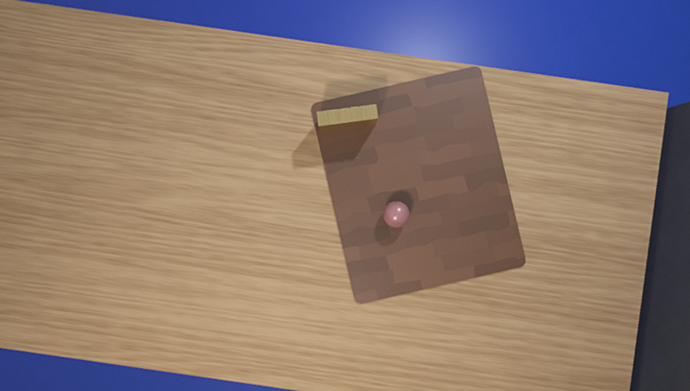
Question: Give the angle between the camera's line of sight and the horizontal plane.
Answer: approx. 89 degrees

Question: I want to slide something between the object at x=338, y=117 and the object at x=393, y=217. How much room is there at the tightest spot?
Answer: approx. 13.1 cm

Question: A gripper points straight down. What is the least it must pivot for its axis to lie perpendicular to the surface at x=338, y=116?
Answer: approx. 0 degrees

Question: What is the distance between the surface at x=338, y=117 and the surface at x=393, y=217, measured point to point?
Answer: approx. 17.9 cm

